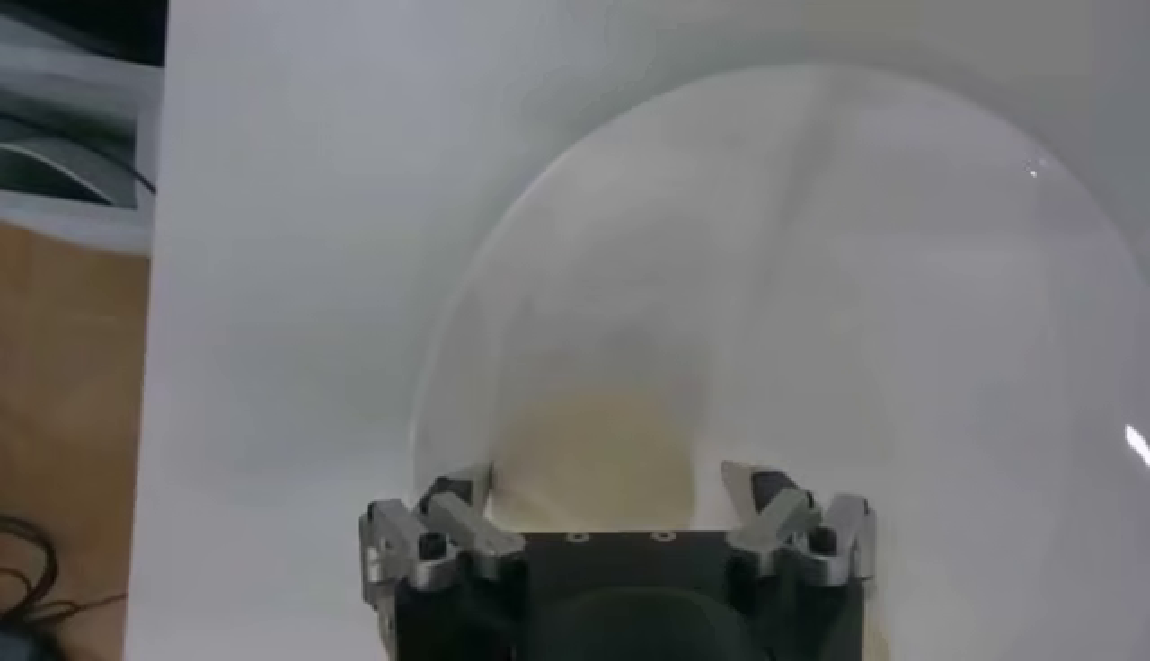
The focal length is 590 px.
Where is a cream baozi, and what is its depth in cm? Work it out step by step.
Position in the image: (593, 449)
Endpoints: (495, 459), (690, 459)
Apparent size = 690 − 495 = 195 px
Real size ≈ 8.1 cm
Distance from the camera = focal length × real size ÷ apparent size = 590 × 8.1 ÷ 195 = 24.5 cm
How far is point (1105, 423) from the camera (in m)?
0.249
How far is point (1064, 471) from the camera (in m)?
0.249
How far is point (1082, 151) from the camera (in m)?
0.252
